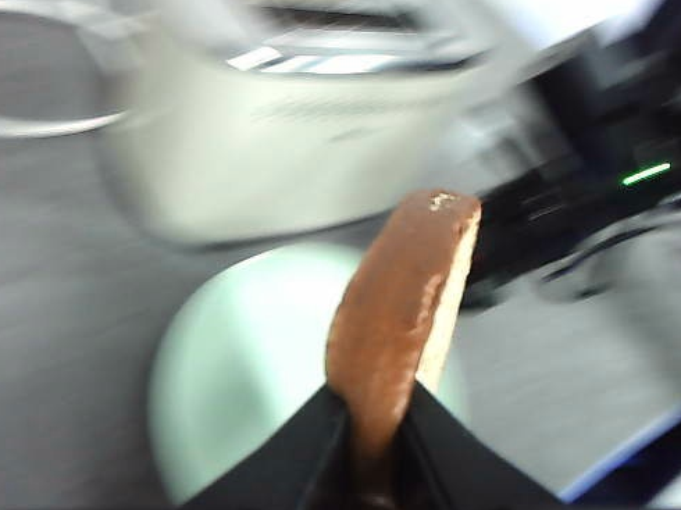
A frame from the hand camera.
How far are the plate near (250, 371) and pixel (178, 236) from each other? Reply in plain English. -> The actual distance between the plate near (250, 371) and pixel (178, 236) is close to 12.7 cm.
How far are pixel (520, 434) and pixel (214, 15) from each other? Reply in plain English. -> The actual distance between pixel (520, 434) and pixel (214, 15) is close to 37.6 cm.
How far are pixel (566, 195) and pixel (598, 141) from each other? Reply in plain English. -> The actual distance between pixel (566, 195) and pixel (598, 141) is close to 4.1 cm.
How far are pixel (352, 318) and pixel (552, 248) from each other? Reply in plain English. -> The actual distance between pixel (352, 318) and pixel (552, 248) is close to 34.5 cm.
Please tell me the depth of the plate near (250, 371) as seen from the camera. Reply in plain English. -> The plate near (250, 371) appears at a camera distance of 43.5 cm.
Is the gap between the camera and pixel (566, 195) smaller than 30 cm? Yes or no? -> No
